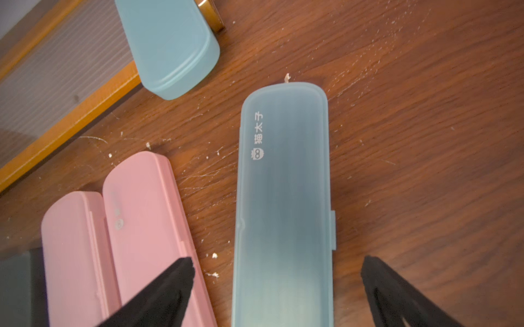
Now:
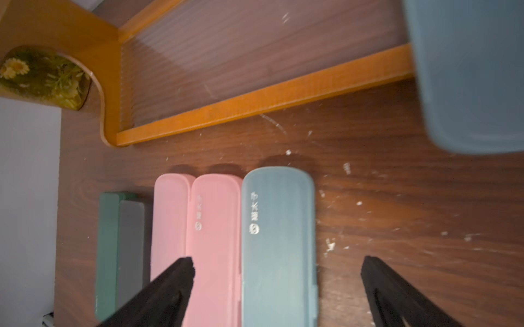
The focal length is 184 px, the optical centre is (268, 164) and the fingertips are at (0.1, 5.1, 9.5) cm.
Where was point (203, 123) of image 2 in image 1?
[27, 161]
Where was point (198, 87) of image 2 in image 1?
[23, 135]
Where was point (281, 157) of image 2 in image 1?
[106, 161]
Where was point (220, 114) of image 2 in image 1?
[40, 146]
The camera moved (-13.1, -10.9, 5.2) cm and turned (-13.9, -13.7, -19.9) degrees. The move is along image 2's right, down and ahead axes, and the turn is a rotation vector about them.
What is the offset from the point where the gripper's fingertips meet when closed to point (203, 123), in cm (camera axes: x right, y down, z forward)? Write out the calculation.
Same point in image 1: (27, 161)
Lens distortion: small
Without the rotation = (27, 161) rotated by (13.9, 13.7, 19.9) degrees = (125, 58)
Parallax in x = 125 − 203 = -78 px
Pixels from centre = 125 − 268 = -143 px
Depth = (focal length × move right − pixels from centre × move ahead) / parallax = (184 × (-13.1) − (-143) × 5.2) / (-78) = (-2410.4 − (-743.6)) / (-78) = -1666.8 / (-78) = 21.4 cm
Right of the camera ≈ -7.7 cm
Down from the camera ≈ -4.4 cm
Offset = (right, down, depth) − fingertips = (-7.7, -4.4, 21.4) − (0.1, 5.1, 9.5) = (-7.8, -9.5, 11.9) cm
Between the fingers? no
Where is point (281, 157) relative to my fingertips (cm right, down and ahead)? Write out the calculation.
Same point in image 1: (106, 161)
Lens distortion: small
Without the rotation = (106, 161) rotated by (13.9, 13.7, 19.9) degrees = (180, 76)
Parallax in x = 180 − 281 = -101 px
Pixels from centre = 180 − 268 = -88 px
Depth = (focal length × move right − pixels from centre × move ahead) / parallax = (184 × (-13.1) − (-88) × 5.2) / (-101) = (-2410.4 − (-457.6)) / (-101) = -1952.8 / (-101) = 19.3 cm
Right of the camera = (x − centre x) × depth / focal length = (281 − 268) × 19.3 / 184 = 1.4 cm
Down from the camera = (y − centre y) × depth / focal length = (157 − 164) × 19.3 / 184 = -0.7 cm
Offset = (right, down, depth) − fingertips = (1.4, -0.7, 19.3) − (0.1, 5.1, 9.5) = (1.3, -5.8, 9.8) cm
Between the fingers? no
